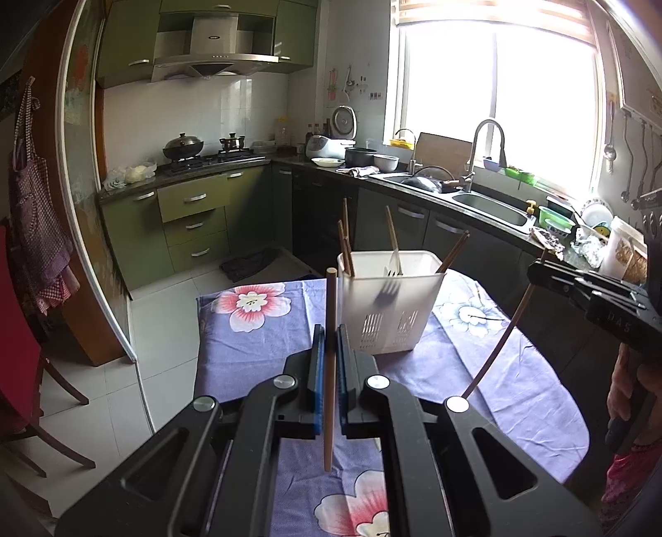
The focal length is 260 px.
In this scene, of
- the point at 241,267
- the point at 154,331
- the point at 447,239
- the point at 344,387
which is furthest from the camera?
the point at 241,267

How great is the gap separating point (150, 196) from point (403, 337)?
65.15 inches

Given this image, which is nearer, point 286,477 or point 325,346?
point 325,346

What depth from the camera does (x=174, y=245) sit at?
1.577 m

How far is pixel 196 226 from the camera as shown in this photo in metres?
1.623

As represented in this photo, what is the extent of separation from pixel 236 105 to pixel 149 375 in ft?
7.256

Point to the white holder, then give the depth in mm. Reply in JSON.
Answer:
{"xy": [389, 306], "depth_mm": 338}

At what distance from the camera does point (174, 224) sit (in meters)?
1.497

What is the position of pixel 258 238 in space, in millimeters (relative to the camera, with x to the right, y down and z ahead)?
(-578, -270, 2046)

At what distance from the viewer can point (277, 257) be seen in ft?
6.946

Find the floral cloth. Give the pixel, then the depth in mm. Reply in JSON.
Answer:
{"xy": [257, 351], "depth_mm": 397}

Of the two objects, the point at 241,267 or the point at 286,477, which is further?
the point at 241,267

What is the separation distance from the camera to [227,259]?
1.951 metres

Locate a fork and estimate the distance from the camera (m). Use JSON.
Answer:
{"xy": [391, 285], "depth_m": 0.318}

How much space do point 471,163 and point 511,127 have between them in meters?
0.430

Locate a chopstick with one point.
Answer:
[329,372]

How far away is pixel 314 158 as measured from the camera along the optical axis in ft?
5.207

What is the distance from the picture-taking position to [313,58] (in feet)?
5.469

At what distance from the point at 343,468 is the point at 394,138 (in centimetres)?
193.2

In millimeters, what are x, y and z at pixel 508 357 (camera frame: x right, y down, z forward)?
(345, 168, 378)

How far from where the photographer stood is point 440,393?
1.085 ft
